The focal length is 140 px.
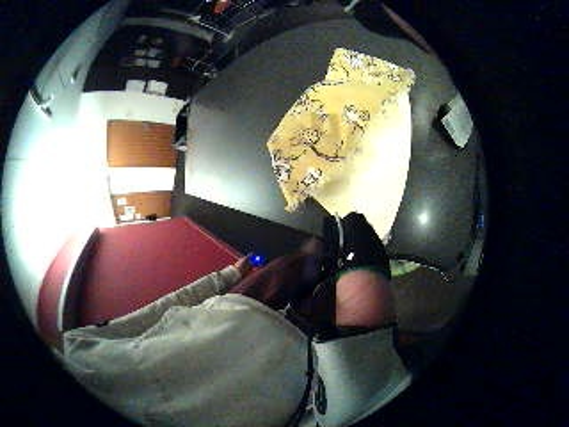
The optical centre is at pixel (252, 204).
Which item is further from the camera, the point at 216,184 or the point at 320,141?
the point at 216,184

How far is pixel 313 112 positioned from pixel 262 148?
182mm

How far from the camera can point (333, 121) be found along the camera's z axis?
19.8 cm

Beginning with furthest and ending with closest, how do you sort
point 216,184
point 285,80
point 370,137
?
point 216,184, point 285,80, point 370,137

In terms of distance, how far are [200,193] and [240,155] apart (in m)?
0.35

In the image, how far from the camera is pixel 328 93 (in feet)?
0.62

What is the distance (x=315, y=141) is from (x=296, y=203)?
122mm

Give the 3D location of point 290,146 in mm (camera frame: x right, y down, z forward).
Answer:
(73, -111, 248)

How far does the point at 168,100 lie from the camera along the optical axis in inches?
94.10

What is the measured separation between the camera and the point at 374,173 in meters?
0.18

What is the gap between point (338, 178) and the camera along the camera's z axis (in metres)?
0.23

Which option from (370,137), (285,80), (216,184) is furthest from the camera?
(216,184)

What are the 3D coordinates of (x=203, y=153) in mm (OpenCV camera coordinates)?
(-235, -243, 620)

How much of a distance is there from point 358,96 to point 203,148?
24.80 inches

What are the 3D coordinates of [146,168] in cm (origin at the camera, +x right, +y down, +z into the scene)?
(-282.1, -96.7, 303.8)

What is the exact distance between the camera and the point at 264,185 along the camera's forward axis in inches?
15.16

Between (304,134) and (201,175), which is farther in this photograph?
(201,175)

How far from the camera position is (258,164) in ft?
1.28

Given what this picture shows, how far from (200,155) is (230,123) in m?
0.27

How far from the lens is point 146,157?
9.500 feet

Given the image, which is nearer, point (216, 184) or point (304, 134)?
point (304, 134)

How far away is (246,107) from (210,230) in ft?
7.46

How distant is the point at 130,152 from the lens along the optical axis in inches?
99.66
